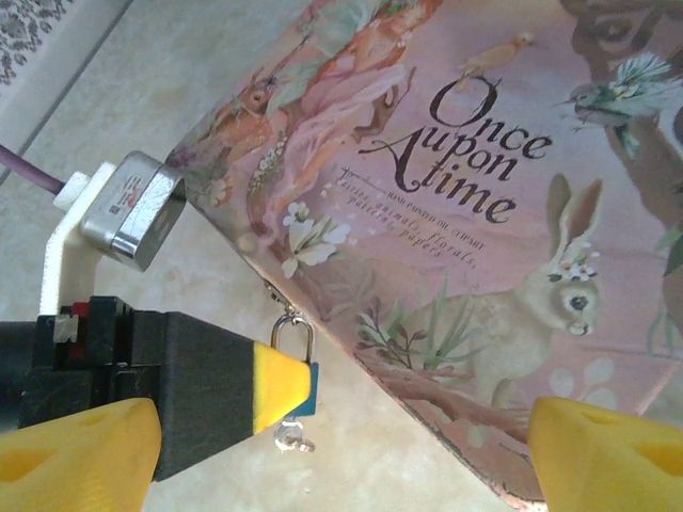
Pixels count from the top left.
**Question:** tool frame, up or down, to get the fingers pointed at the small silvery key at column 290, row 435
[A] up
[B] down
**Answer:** B

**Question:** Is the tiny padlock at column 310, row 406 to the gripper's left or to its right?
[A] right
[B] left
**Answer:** B

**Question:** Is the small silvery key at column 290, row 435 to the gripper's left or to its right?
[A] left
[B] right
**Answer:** A

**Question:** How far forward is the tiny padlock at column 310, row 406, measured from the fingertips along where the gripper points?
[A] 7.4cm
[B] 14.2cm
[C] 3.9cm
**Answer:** A

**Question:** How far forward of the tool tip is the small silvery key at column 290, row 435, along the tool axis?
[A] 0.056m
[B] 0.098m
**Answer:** B

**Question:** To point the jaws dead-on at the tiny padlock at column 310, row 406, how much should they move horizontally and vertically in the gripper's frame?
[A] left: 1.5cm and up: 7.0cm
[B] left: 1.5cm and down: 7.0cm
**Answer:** B

